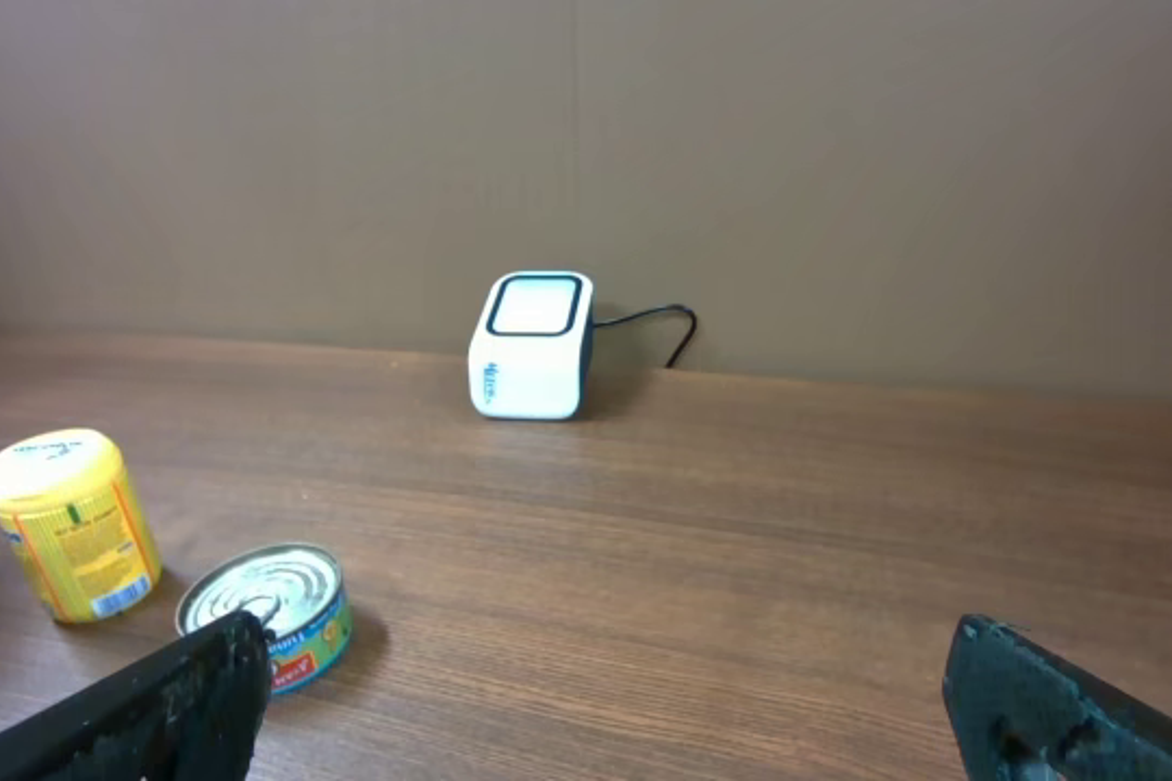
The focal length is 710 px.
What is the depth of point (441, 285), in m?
0.689
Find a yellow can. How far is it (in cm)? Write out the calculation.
Position in the image: (57, 484)
Endpoints: (38, 437), (109, 614)
Span in the image = sqrt((109 - 38)^2 + (614 - 437)^2) = 191 px
Actual span ≈ 9.8 cm
Distance = focal length * actual span / span in the image = 710 * 9.8 / 191 = 36.4 cm
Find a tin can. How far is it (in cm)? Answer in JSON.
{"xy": [278, 584], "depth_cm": 34.0}
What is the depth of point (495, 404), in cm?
56.1
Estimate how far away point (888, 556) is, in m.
0.393
